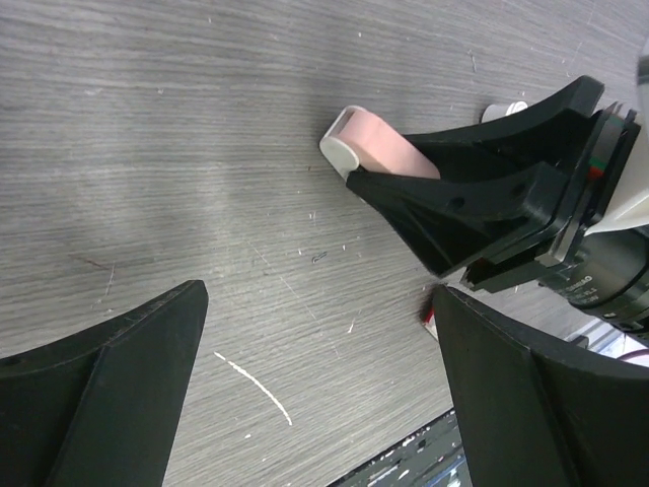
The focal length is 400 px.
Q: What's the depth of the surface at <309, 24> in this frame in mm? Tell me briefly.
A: The surface at <309, 24> sits about 219mm away.
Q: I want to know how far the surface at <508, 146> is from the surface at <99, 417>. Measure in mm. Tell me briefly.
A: ~190mm
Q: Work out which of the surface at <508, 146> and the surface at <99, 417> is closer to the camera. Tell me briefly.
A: The surface at <99, 417> is closest.
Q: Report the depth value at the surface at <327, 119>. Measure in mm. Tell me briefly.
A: It's roughly 235mm from the lens.
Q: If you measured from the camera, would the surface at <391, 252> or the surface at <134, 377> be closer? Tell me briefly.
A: The surface at <134, 377>, by the look of it.
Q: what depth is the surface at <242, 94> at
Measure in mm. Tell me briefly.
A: Maybe 201mm.
